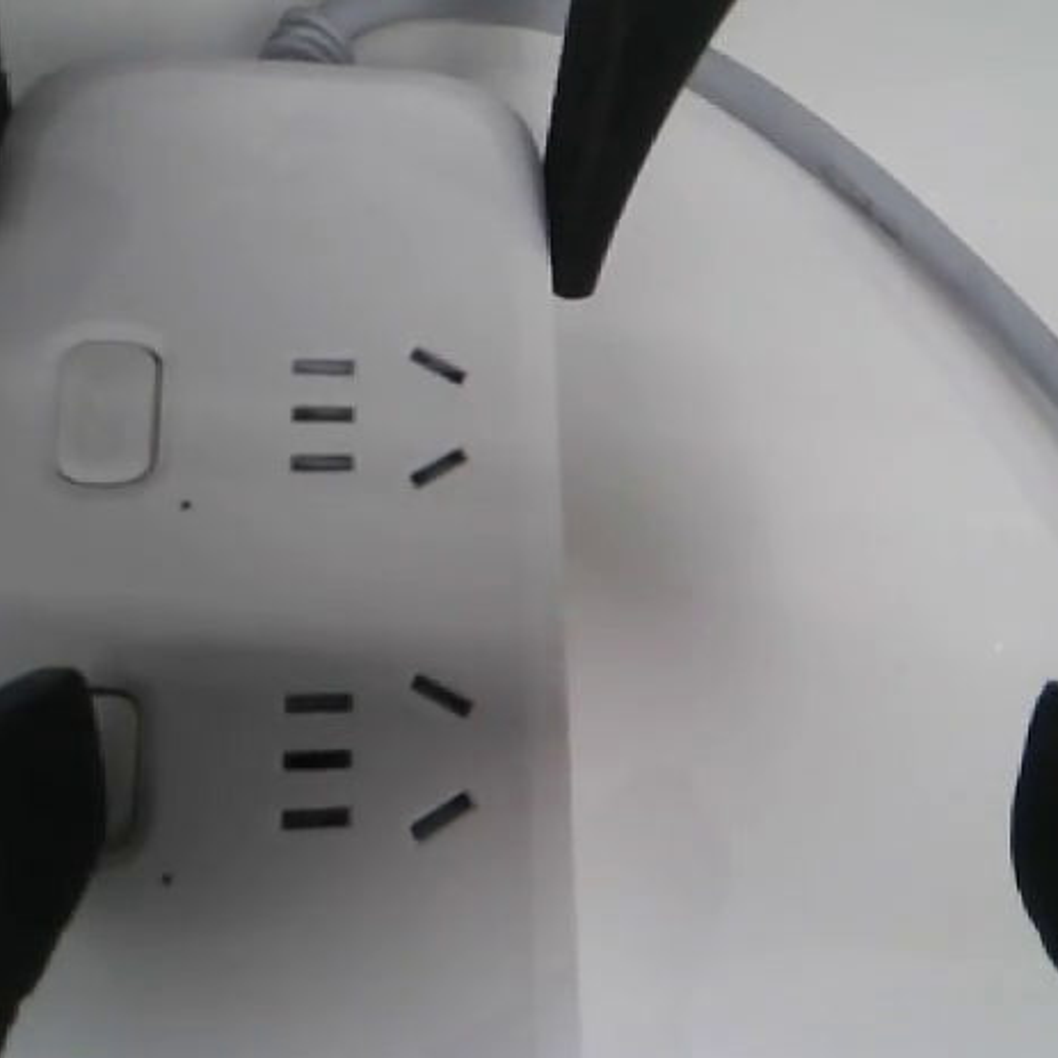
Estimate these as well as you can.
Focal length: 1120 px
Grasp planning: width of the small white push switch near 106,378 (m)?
0.012 m
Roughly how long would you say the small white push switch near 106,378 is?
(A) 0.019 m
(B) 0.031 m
A
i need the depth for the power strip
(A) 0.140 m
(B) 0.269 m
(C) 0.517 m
A
